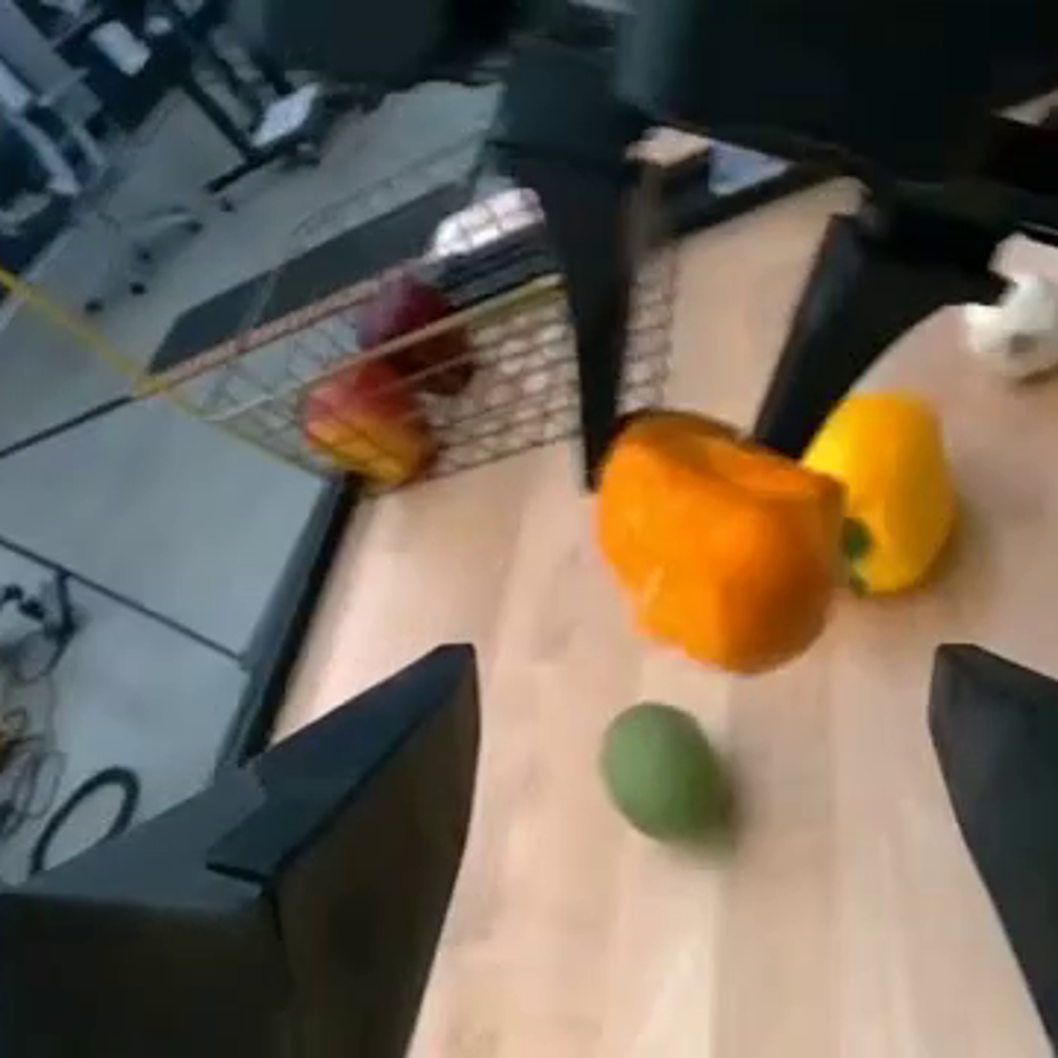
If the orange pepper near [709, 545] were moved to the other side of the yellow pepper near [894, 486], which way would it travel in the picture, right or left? right
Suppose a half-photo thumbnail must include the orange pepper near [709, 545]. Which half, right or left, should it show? right
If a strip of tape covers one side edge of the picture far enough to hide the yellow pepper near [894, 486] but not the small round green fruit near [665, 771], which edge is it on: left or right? right
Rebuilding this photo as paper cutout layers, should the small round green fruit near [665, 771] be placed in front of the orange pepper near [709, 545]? no
